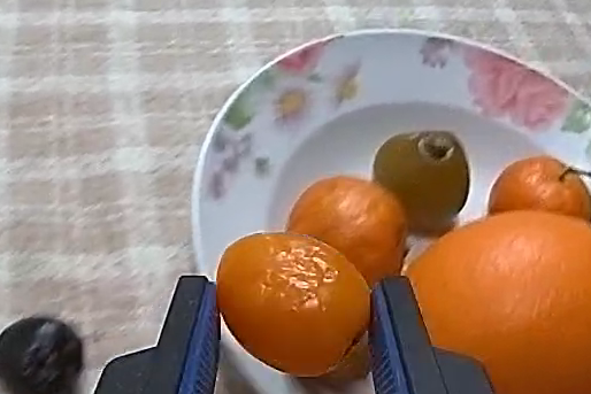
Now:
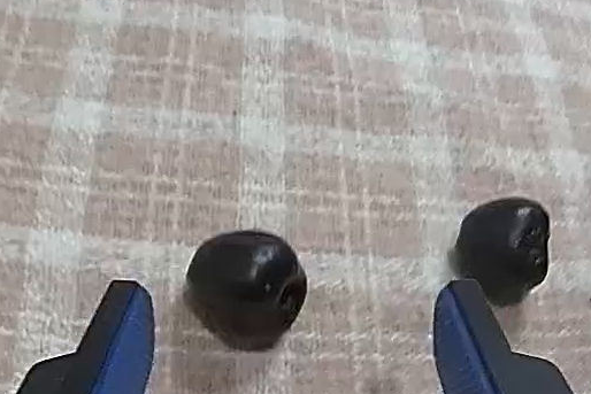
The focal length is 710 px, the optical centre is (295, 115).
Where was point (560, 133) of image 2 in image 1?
[144, 227]
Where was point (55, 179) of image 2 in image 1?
out of view
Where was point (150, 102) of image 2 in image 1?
out of view
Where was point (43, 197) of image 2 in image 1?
out of view
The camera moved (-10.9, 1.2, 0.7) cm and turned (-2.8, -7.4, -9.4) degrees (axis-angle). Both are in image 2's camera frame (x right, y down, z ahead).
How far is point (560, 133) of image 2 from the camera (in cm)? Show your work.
Same point in image 1: (144, 227)
Lens distortion: too large to triangulate
Estimated depth ≈ 21.7 cm
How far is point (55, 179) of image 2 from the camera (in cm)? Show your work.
Same point in image 1: out of view, so can't triangulate
Estimated depth ≈ 16.4 cm
